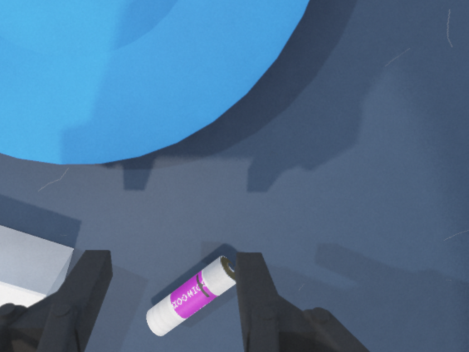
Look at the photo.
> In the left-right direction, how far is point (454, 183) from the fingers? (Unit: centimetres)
Maybe 12.5 centimetres right.
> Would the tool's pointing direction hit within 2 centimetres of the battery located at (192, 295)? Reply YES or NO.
NO
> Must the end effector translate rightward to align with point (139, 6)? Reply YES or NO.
NO
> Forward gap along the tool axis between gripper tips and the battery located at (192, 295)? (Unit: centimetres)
2.4 centimetres forward.
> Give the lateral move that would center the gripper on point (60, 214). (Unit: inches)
About 2.2 inches left, I think.
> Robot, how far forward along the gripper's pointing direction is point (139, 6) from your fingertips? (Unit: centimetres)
Close to 3.4 centimetres.
